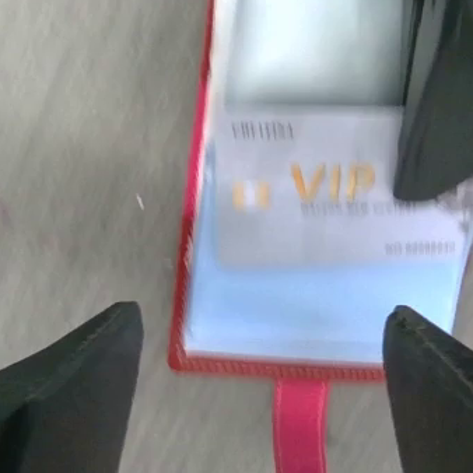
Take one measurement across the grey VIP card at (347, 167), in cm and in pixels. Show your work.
Physical size ≈ 5.1 cm
Opposite edges: (347, 108), (347, 263)
Size in pixels = 263 − 108 = 155 px
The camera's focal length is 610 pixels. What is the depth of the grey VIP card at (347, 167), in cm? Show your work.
Depth = focal length × physical size ÷ size in pixels = 610 × 5.1 ÷ 155 = 20.1 cm
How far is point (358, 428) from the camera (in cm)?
24.1
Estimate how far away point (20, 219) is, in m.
0.193
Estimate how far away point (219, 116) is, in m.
0.188
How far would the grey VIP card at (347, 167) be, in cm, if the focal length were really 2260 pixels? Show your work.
Depth = focal length × physical size ÷ size in pixels = 2260 × 5.1 ÷ 155 = 74.4 cm
